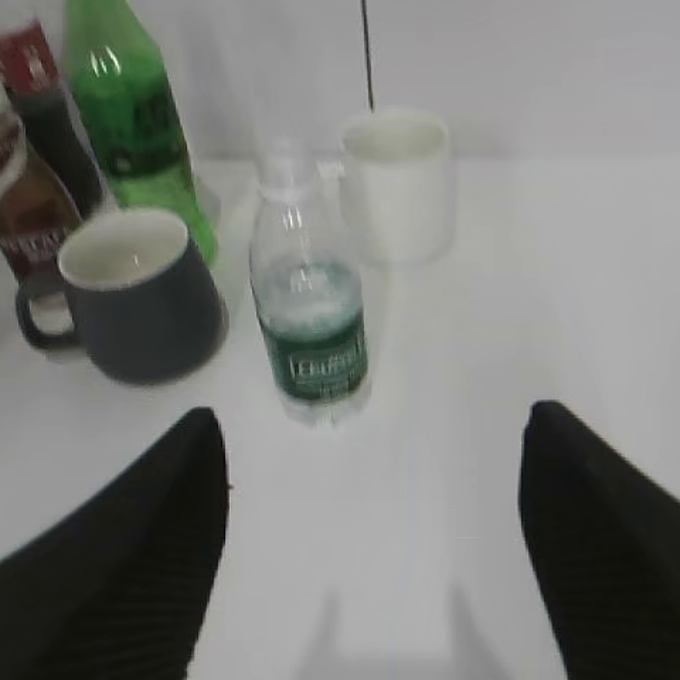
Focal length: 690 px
the green bottle located at (114, 60) position wrt fingertips ... 5.9 inches to the left, 1.5 inches up, 13.7 inches forward
the cup located at (114, 261) left/right from fingers ... 6.4 inches to the left
the cup located at (114, 261) along-axis offset from fingertips ... 12.9 inches
